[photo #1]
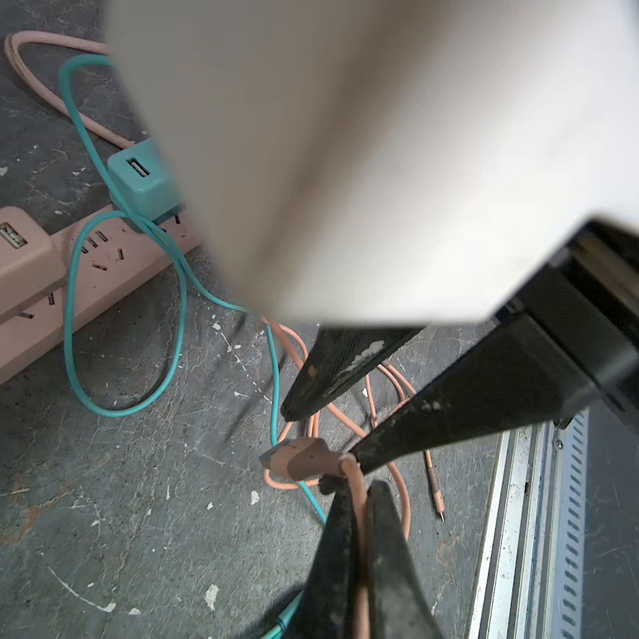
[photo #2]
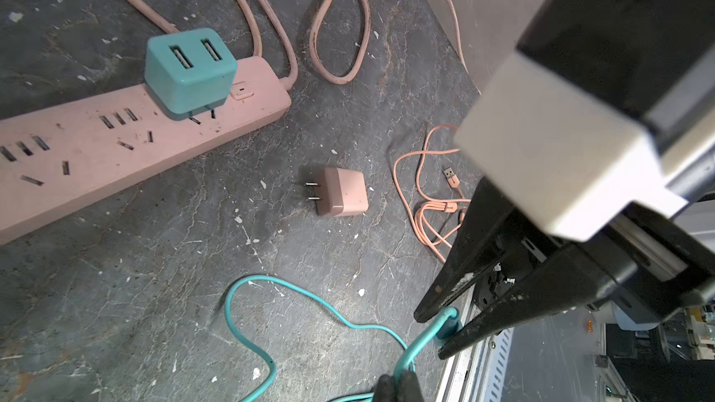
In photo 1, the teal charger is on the left.
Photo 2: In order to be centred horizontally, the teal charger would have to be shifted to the right.
